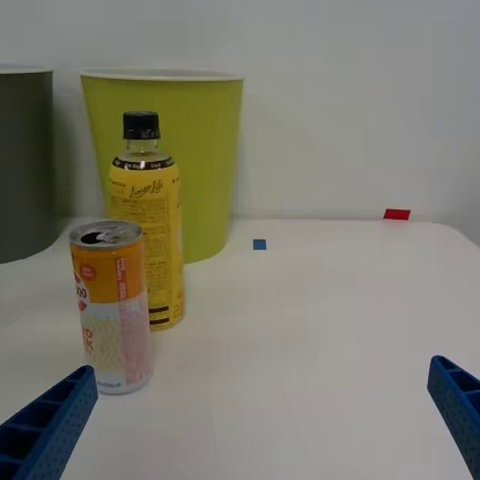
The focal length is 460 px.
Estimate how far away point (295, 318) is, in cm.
48.2
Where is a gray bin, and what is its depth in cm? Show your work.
Pixel: (21, 168)
Edges: (22, 67), (22, 257)
Size in pixels = 257 − 67 = 190 px
Physical size ≈ 22.9 cm
Depth = focal length × physical size / size in pixels = 460 × 22.9 / 190 = 55.4 cm
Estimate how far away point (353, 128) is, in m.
0.70
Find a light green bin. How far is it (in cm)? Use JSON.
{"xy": [200, 122], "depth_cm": 50.8}
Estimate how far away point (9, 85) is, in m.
0.49
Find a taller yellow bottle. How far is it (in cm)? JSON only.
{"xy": [146, 186], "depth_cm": 38.6}
